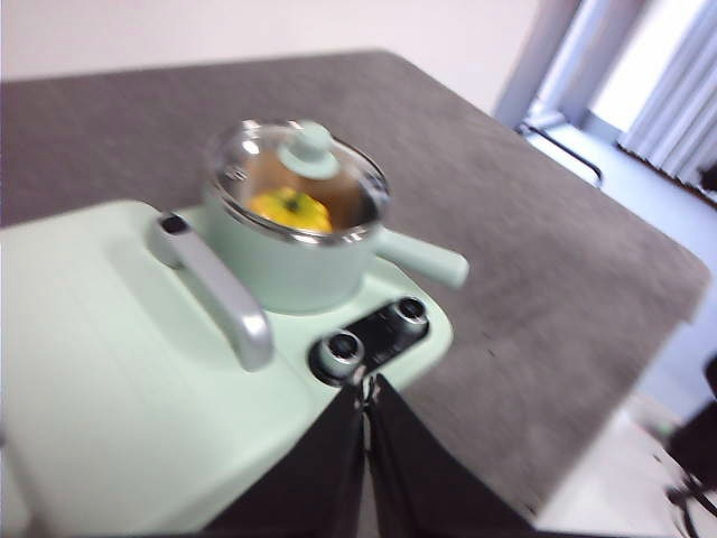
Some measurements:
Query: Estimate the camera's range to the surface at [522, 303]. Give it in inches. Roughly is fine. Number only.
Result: 25
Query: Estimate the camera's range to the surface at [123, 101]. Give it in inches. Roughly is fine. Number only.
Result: 28
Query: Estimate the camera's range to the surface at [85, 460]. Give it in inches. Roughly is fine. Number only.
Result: 11
